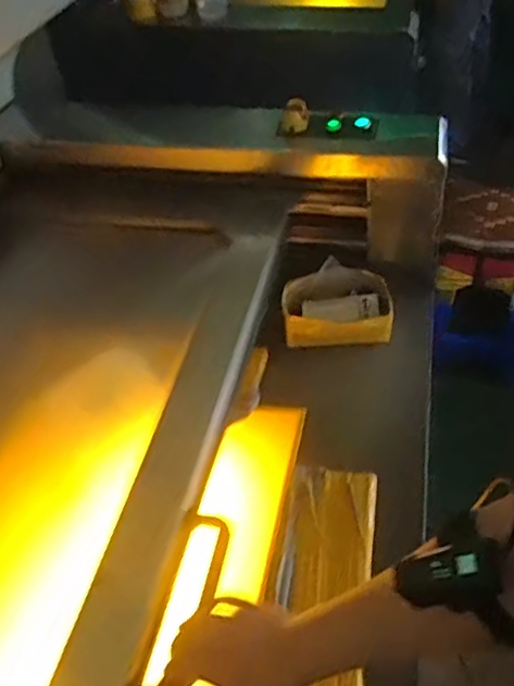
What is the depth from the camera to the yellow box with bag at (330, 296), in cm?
121.2
